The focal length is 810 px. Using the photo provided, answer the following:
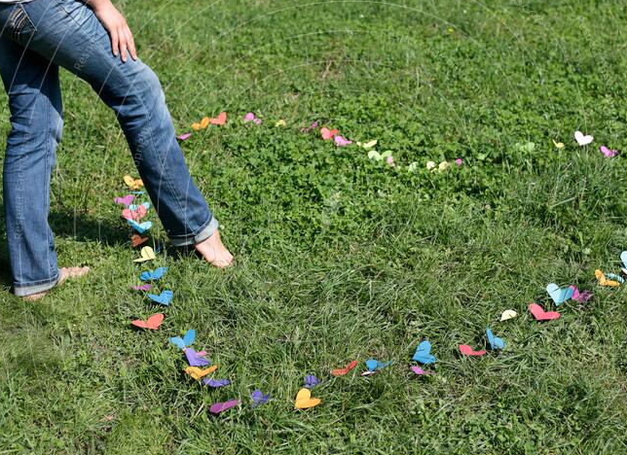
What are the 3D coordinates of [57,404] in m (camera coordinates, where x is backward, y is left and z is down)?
(-2.66, 0.84, 0.58)

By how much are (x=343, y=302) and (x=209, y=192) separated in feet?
3.36

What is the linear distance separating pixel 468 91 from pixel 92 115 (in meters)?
2.05

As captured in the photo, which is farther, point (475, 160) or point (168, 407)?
point (475, 160)

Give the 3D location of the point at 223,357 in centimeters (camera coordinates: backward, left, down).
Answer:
(-284, 32, 46)

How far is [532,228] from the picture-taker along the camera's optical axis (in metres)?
3.33

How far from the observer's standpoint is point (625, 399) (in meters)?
2.60

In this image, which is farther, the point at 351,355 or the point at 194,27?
the point at 194,27

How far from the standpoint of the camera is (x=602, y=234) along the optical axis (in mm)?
3265

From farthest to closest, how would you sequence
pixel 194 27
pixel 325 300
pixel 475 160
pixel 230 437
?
pixel 194 27
pixel 475 160
pixel 325 300
pixel 230 437

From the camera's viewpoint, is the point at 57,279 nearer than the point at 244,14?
Yes

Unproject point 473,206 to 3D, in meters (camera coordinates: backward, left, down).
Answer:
(-3.53, -0.70, -0.09)

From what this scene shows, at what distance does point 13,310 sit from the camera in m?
3.04

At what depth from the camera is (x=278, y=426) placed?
102 inches

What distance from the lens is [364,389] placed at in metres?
2.67

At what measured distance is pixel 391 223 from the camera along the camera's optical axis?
3440 mm

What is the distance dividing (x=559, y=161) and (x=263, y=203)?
1.37m

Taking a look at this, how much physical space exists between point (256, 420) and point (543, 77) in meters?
2.82

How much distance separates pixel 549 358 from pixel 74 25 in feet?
6.44

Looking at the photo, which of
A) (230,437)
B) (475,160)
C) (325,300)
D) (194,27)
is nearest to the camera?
(230,437)

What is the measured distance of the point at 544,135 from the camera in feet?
13.0

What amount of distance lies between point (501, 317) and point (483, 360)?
0.78 ft

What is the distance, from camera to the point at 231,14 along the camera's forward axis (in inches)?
215
